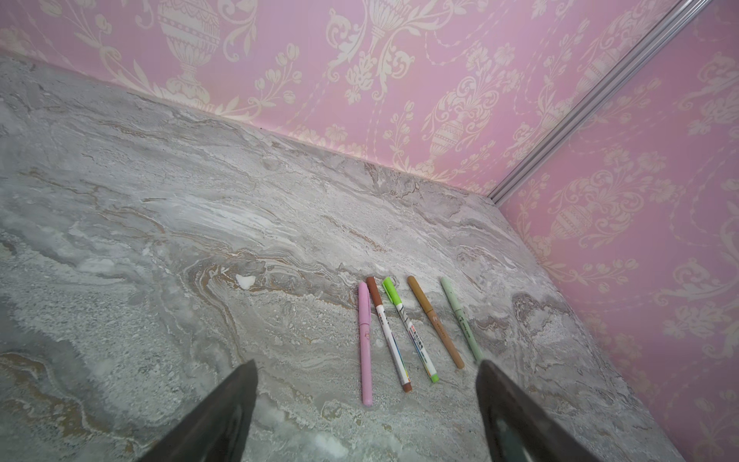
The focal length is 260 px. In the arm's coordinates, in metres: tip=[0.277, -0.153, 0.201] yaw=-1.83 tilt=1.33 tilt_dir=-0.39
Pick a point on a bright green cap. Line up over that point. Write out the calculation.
Bright green cap: at (388, 286)
Going straight down, the gripper lands at: (256, 460)
Error right in the image ≈ 0.131 m
Error up in the image ≈ 0.193 m
Image right, in the arm's axes = (cos(yaw), sin(yaw)) = (cos(-1.83), sin(-1.83)) = (-0.256, -0.967)
Image up, in the arm's axes = (-sin(yaw), cos(yaw)) = (0.967, -0.256)
Move = error right × image right + error up × image up = 0.131 × (-0.256, -0.967) + 0.193 × (0.967, -0.256) = (0.153, -0.176) m
New position = tip + move = (0.277, -0.153) + (0.153, -0.176) = (0.430, -0.329) m
Distance to move = √(0.153² + (-0.176)²) = 0.233 m
Lined up before moving (within 0.02 m)? 0.233 ≥ 0.02, so no
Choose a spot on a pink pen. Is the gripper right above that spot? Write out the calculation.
Pink pen: at (363, 286)
Going straight down, the gripper lands at: (256, 460)
Error right in the image ≈ 0.088 m
Error up in the image ≈ 0.179 m
Image right, in the arm's axes = (cos(yaw), sin(yaw)) = (cos(-1.83), sin(-1.83)) = (-0.256, -0.967)
Image up, in the arm's axes = (-sin(yaw), cos(yaw)) = (0.967, -0.256)
Move = error right × image right + error up × image up = 0.088 × (-0.256, -0.967) + 0.179 × (0.967, -0.256) = (0.151, -0.131) m
New position = tip + move = (0.277, -0.153) + (0.151, -0.131) = (0.428, -0.284) m
Distance to move = √(0.151² + (-0.131)²) = 0.200 m
Lined up (within 0.02 m)? 0.200 ≥ 0.02, so no
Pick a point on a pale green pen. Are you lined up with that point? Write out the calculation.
Pale green pen: at (445, 280)
Going straight down, the gripper lands at: (256, 460)
Error right in the image ≈ 0.249 m
Error up in the image ≈ 0.241 m
Image right, in the arm's axes = (cos(yaw), sin(yaw)) = (cos(-1.83), sin(-1.83)) = (-0.256, -0.967)
Image up, in the arm's axes = (-sin(yaw), cos(yaw)) = (0.967, -0.256)
Move = error right × image right + error up × image up = 0.249 × (-0.256, -0.967) + 0.241 × (0.967, -0.256) = (0.169, -0.302) m
New position = tip + move = (0.277, -0.153) + (0.169, -0.302) = (0.446, -0.455) m
Distance to move = √(0.169² + (-0.302)²) = 0.346 m
Lined up (within 0.02 m)? 0.346 ≥ 0.02, so no
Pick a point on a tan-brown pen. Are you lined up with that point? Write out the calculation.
Tan-brown pen: at (419, 294)
Going straight down, the gripper lands at: (256, 460)
Error right in the image ≈ 0.185 m
Error up in the image ≈ 0.195 m
Image right, in the arm's axes = (cos(yaw), sin(yaw)) = (cos(-1.83), sin(-1.83)) = (-0.256, -0.967)
Image up, in the arm's axes = (-sin(yaw), cos(yaw)) = (0.967, -0.256)
Move = error right × image right + error up × image up = 0.185 × (-0.256, -0.967) + 0.195 × (0.967, -0.256) = (0.141, -0.229) m
New position = tip + move = (0.277, -0.153) + (0.141, -0.229) = (0.418, -0.382) m
Distance to move = √(0.141² + (-0.229)²) = 0.269 m
Lined up (within 0.02 m)? 0.269 ≥ 0.02, so no
